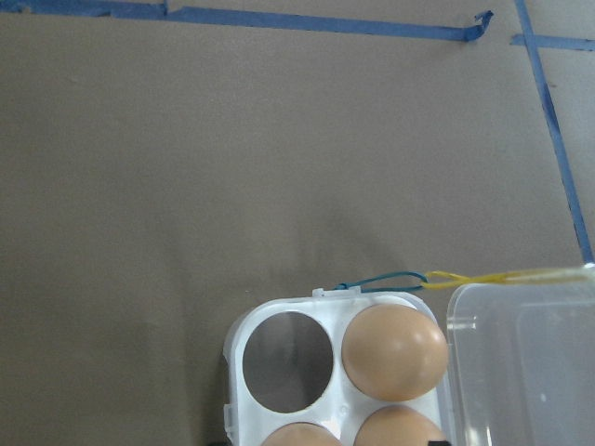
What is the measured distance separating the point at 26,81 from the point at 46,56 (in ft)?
0.053

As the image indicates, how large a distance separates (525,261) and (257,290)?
0.178 meters

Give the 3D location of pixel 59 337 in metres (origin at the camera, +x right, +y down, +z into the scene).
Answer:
(-0.105, 0.049, 0.189)

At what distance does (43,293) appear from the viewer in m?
0.190

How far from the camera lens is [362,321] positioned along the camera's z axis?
19.3 centimetres

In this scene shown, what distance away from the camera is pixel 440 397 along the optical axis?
20.2cm

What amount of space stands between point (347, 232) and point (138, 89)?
0.439ft

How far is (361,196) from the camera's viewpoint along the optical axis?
0.250 meters

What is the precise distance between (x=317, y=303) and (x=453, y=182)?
0.132 meters

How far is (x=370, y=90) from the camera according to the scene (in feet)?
0.875

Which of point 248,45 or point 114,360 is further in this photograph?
point 248,45

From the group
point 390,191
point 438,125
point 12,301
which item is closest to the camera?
point 12,301

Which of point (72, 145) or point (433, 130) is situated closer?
point (72, 145)

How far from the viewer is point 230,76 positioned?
0.783 ft

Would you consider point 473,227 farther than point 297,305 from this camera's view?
Yes

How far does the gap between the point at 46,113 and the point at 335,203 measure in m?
0.152

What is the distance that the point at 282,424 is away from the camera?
0.601 ft

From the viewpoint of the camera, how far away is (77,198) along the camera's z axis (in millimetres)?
202

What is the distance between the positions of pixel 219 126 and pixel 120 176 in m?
0.057

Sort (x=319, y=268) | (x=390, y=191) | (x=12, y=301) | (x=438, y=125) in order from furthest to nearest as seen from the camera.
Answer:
1. (x=438, y=125)
2. (x=390, y=191)
3. (x=319, y=268)
4. (x=12, y=301)

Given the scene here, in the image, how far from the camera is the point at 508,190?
287mm

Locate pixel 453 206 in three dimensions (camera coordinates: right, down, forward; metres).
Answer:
(0.097, -0.012, 0.270)

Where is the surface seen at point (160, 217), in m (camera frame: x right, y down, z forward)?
(-0.068, -0.004, 0.212)
